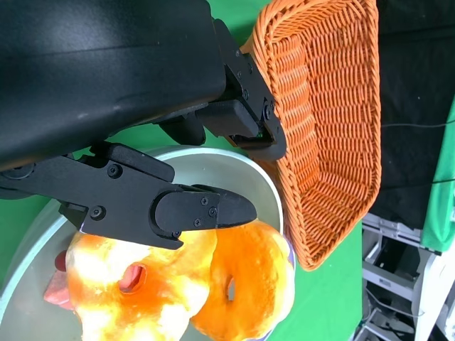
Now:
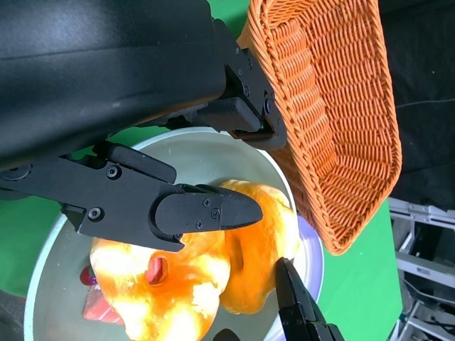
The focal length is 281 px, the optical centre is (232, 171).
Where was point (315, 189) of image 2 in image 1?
[296, 208]
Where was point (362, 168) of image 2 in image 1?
[342, 186]
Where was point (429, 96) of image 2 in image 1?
[412, 120]
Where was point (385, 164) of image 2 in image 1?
[364, 186]
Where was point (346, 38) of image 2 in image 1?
[343, 61]
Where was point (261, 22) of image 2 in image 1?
[265, 42]
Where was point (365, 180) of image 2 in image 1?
[343, 199]
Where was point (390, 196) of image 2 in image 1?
hidden
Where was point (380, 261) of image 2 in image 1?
[347, 273]
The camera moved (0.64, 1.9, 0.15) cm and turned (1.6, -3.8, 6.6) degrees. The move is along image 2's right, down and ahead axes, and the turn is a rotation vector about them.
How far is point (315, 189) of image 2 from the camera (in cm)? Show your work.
In image 1: (296, 208)
Lens distortion: small
Corrected for the turn = (296, 208) rotated by (-1.6, 3.8, -6.6) degrees = (321, 208)
Parallax in y = 208 - 189 = 19 px
Pixels from centre = 208 - 171 = 37 px
Depth = (focal length · move down - pixels from centre · move ahead) / parallax = (281 · 1.9 - 37 · 0.15) / 19 = (533.9 - 5.55) / 19 = 528.35 / 19 = 27.8 cm
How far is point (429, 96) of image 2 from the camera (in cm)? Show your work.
In image 1: (412, 120)
Lens distortion: small
Corrected for the turn = (412, 120) rotated by (-1.6, 3.8, -6.6) degrees = (431, 104)
Parallax in y = 104 - 96 = 8 px, too small to triangulate
Depth by eye ≈ 71.0 cm
